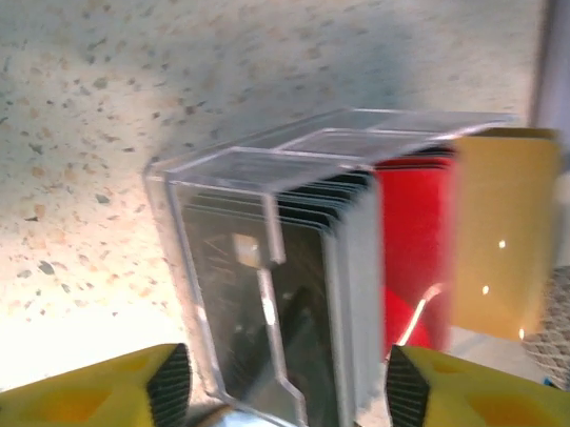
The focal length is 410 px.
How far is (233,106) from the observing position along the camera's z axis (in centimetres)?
14.8

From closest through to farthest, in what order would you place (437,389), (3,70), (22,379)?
(437,389)
(3,70)
(22,379)

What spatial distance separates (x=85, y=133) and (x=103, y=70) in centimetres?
1.9

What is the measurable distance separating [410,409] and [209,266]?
82 millimetres

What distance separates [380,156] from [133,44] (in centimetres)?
8.2

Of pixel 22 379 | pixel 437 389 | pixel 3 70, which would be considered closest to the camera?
pixel 437 389

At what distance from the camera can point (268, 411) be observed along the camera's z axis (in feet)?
0.512

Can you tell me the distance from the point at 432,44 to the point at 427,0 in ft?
0.069

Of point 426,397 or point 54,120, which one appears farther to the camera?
point 54,120

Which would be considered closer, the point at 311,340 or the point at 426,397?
the point at 426,397

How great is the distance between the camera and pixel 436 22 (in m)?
0.205

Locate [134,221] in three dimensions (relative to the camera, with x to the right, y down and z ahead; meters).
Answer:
(-0.051, 0.003, 0.137)

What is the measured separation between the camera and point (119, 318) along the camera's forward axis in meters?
0.143

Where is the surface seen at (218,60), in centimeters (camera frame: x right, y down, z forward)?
(-2.3, -5.2, 14.0)

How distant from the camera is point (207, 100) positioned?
0.464ft

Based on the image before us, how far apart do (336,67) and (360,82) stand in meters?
0.017

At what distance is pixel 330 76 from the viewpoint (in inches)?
6.77

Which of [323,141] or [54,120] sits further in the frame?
[323,141]

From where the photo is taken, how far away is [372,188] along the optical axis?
0.121 m

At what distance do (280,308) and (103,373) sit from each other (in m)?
0.065

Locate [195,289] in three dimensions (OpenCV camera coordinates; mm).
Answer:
(-33, 28, 149)

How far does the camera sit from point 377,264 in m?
0.132

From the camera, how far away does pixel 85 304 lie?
0.134 metres
